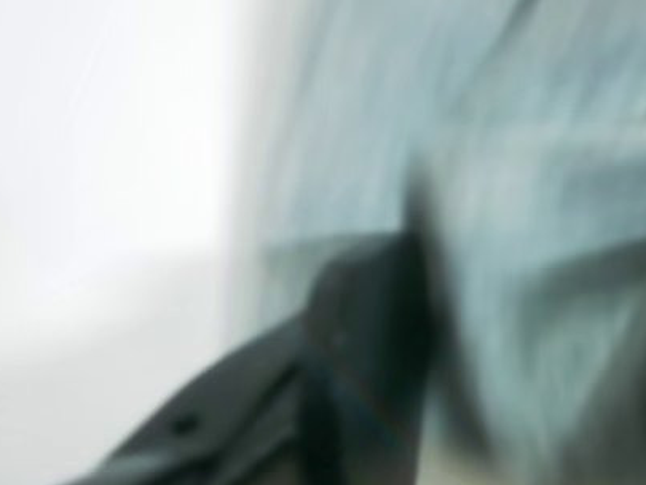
distance camera to the point at [192, 482] ... 3.0 in
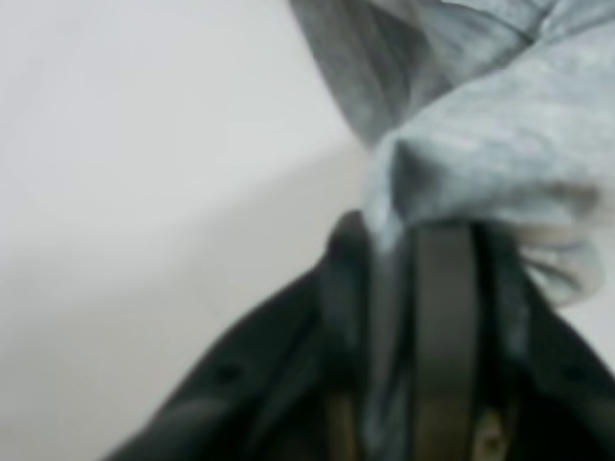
distance camera to the point at [47, 99] ... 10.3 in
